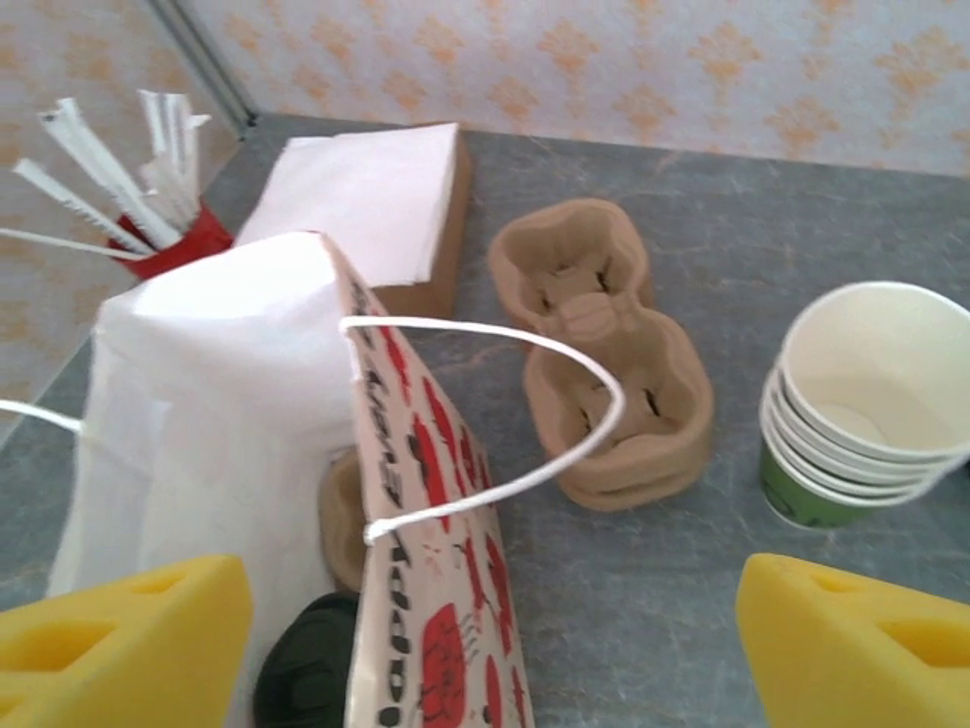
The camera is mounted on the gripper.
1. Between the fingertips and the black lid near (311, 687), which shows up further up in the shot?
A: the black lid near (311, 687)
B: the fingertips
B
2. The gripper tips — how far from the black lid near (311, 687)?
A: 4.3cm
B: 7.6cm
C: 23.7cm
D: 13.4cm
C
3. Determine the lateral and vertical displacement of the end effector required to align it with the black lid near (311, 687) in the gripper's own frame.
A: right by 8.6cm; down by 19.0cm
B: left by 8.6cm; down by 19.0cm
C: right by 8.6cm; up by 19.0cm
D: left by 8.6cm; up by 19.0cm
B
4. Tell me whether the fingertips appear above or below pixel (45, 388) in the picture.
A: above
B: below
B
